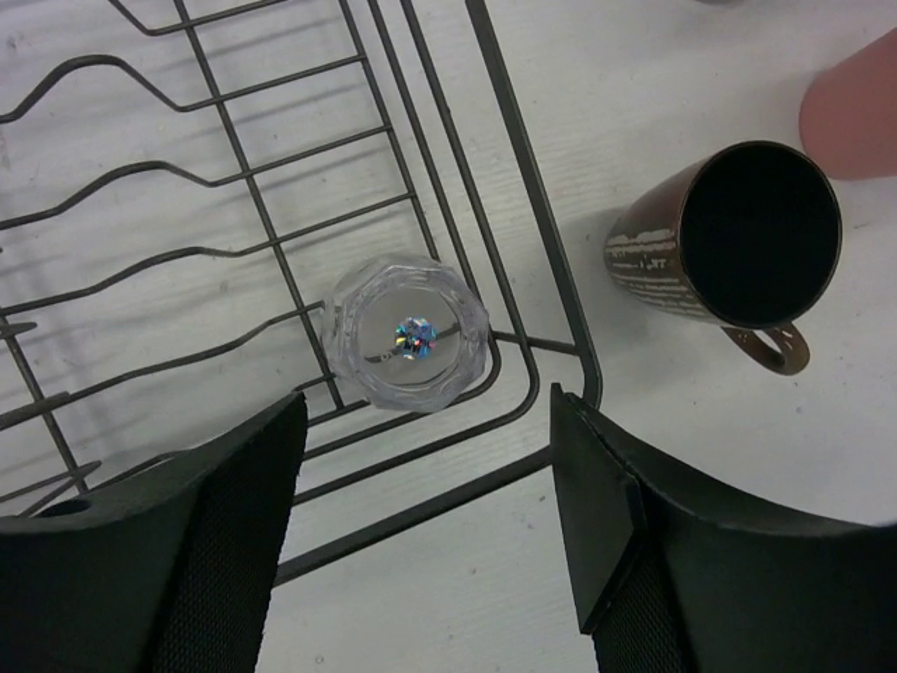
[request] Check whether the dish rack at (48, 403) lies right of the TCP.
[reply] no
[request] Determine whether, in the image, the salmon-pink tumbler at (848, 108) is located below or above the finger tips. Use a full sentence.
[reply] The salmon-pink tumbler at (848, 108) appears above the finger tips in the image.
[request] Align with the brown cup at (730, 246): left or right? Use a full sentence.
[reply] Relative to the gripper, the brown cup at (730, 246) is on the right.
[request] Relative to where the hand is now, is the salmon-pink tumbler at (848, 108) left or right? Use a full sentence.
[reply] With the gripper as reference, the salmon-pink tumbler at (848, 108) sits to the right.
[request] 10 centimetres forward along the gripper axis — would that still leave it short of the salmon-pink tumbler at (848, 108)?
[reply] yes
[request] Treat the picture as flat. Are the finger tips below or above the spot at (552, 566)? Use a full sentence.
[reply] In the picture, the finger tips are above the spot at (552, 566).
